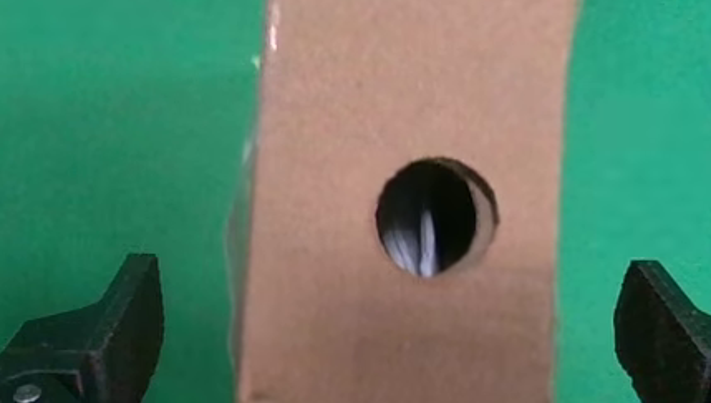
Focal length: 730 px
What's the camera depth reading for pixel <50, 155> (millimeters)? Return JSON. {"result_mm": 365}
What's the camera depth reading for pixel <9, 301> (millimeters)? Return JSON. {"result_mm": 358}
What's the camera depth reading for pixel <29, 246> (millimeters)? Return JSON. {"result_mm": 361}
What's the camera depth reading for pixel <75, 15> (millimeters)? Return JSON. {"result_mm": 371}
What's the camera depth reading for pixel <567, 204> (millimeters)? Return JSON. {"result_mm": 370}
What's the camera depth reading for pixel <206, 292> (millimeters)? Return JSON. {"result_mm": 360}
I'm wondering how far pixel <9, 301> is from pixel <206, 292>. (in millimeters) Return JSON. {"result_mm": 100}
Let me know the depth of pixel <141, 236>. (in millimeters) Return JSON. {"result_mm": 362}
